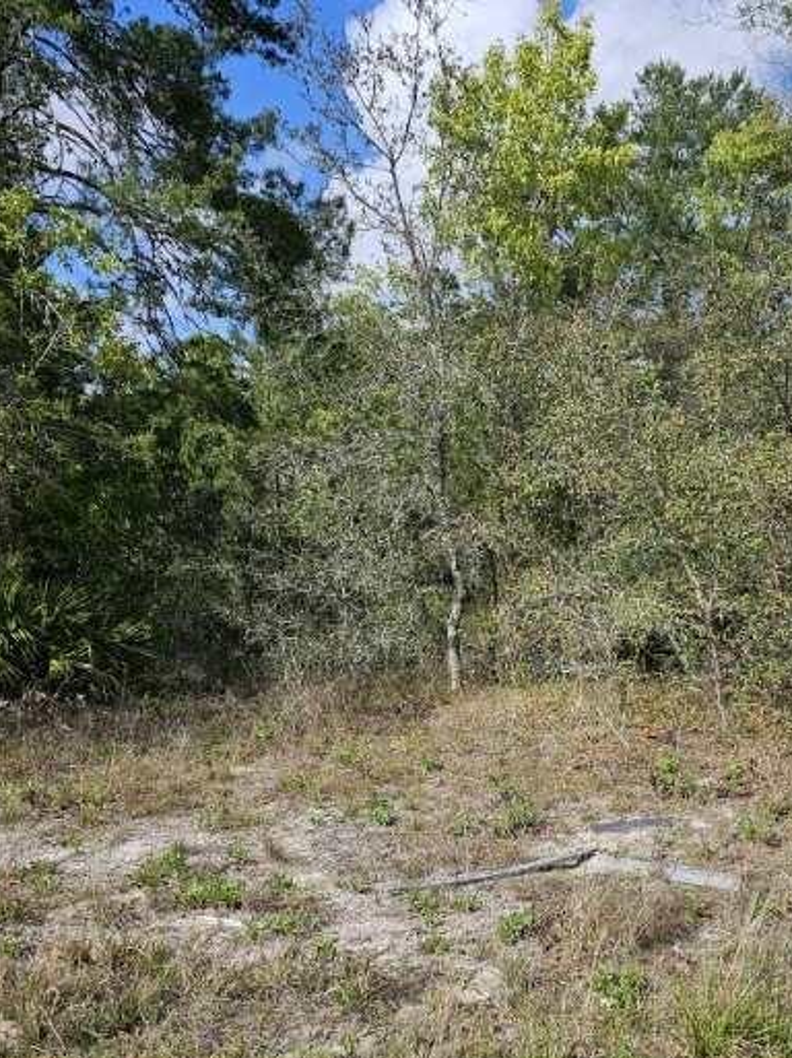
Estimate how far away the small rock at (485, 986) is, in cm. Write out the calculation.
Endpoints: (459, 987), (507, 987)
Physical size ≈ 17.6 cm
Size in pixels = 507 - 459 = 48 px
Focal length ≈ 980 px
Depth = focal length · physical size / size in pixels = 980 · 17.6 / 48 = 359.3 cm
